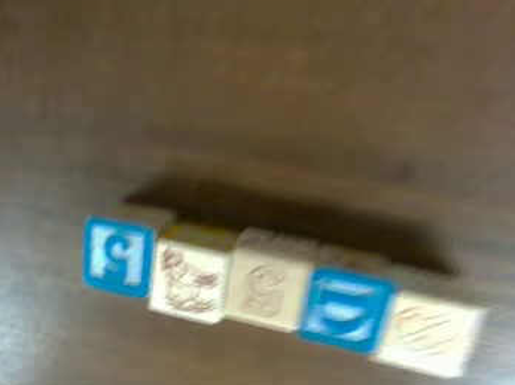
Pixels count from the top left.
How wide is the block near [194, 247], for grasping purposes?

3.0 cm.

I'd like the distance from the camera to the block near [194, 247].

18.6 cm.

